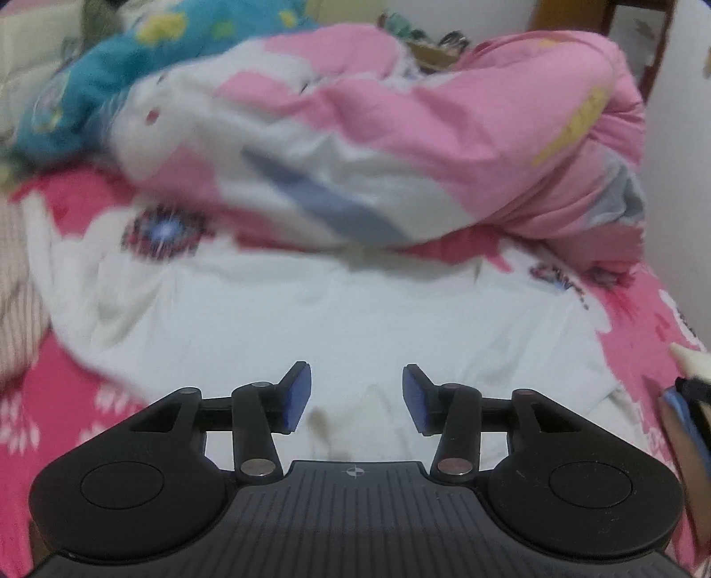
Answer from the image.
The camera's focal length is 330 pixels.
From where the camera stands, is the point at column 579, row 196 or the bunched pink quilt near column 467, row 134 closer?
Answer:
Looks like the bunched pink quilt near column 467, row 134.
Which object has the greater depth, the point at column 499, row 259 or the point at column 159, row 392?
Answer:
The point at column 499, row 259 is the farther one.
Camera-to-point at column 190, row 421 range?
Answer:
Roughly 7.2 cm from the viewpoint.
